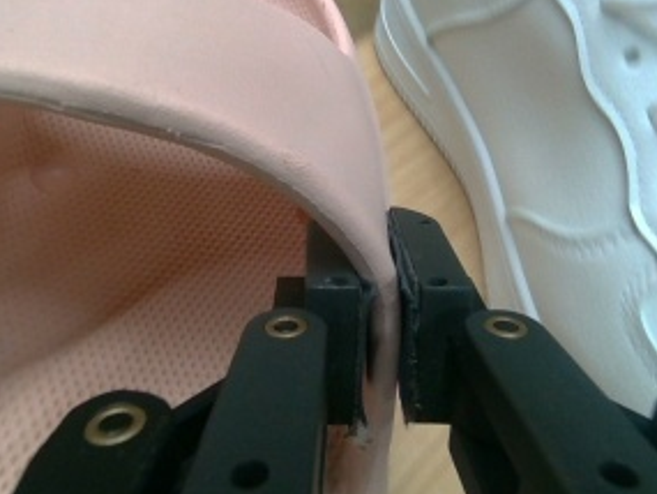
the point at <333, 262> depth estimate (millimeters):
91
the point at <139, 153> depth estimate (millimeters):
155
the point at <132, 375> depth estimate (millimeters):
146
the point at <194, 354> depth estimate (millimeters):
153
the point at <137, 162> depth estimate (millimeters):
156
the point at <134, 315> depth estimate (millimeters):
157
